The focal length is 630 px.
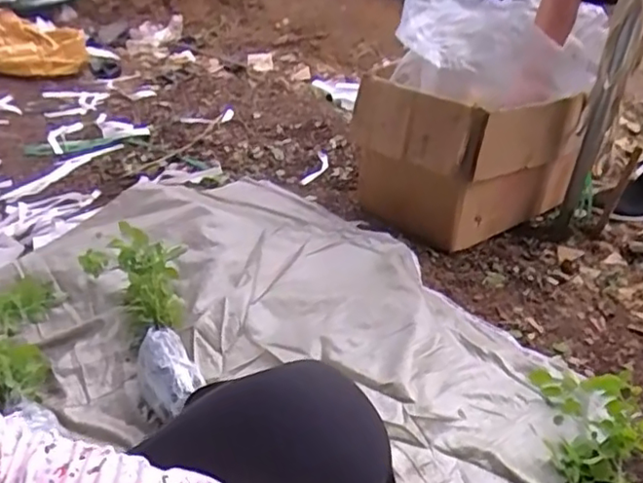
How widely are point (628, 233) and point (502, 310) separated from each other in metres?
0.51

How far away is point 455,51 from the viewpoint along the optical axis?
1229 millimetres

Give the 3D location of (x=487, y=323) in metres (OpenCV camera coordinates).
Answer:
(0.295, 0.146, 1.127)

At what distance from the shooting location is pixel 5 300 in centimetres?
109.5

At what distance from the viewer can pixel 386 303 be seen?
1062mm

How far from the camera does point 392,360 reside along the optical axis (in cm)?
95.5

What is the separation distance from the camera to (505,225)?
1.43 metres

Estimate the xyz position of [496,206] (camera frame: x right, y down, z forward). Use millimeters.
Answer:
(373, -74, 1354)

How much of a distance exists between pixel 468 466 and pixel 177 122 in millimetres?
1275

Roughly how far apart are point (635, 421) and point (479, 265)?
497 mm

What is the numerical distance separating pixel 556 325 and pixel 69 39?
1.84 metres

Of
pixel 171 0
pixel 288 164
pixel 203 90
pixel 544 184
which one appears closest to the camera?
pixel 544 184

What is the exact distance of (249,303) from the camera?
1.10 m

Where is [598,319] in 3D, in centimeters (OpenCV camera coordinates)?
(51.5, 14.6, 117.9)

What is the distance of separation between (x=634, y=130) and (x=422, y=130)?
4.007 feet

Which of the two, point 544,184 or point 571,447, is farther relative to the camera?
point 544,184

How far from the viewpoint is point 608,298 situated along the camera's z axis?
1244 millimetres

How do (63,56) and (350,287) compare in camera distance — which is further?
(63,56)

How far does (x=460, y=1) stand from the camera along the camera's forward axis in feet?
4.17

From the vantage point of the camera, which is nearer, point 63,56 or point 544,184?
point 544,184

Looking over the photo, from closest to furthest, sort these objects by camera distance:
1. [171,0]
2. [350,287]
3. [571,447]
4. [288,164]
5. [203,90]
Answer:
[571,447]
[350,287]
[288,164]
[203,90]
[171,0]

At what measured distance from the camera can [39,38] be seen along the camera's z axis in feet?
7.11

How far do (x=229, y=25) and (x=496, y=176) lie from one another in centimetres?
152.6
